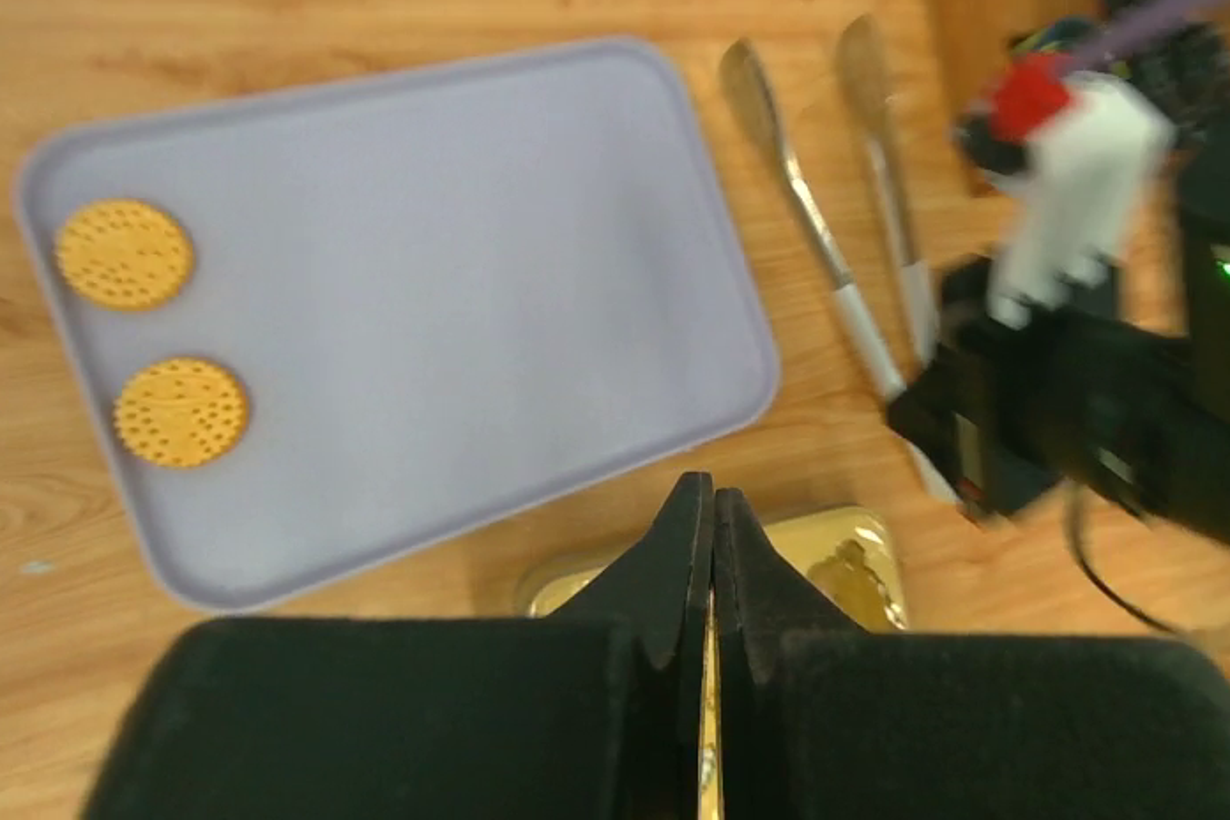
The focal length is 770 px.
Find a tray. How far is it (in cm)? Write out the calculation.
Position in the image: (469, 297)
Edge pixels: (86, 396), (714, 174)
Apparent span = sqrt((714 - 86)^2 + (396 - 174)^2) = 666 px
True span: about 31.4 cm
Depth = focal length * true span / apparent span = 770 * 31.4 / 666 = 36.3 cm
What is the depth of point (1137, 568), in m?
0.512
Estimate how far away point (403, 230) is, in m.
0.370
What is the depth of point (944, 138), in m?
0.491
